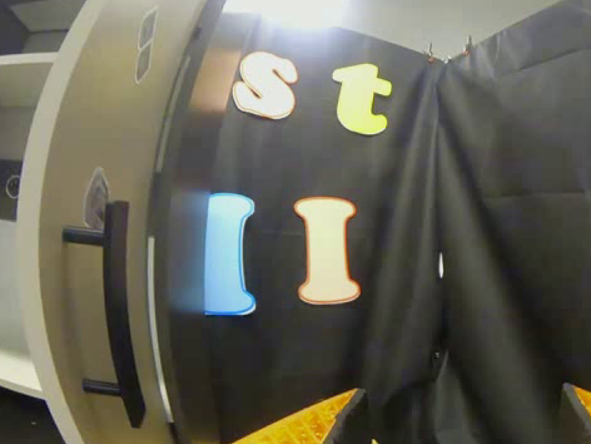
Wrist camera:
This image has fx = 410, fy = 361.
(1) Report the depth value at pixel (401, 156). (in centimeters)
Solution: I'd estimate 119.5 centimeters.
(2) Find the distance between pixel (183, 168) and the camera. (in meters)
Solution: Estimated at 0.447 meters.
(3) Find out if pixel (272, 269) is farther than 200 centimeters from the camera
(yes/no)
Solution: No
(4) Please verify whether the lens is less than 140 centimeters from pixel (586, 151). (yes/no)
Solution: Yes
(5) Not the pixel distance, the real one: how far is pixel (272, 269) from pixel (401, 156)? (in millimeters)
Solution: Close to 564 millimeters.
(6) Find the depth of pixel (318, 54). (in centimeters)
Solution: Roughly 113.0 centimeters.
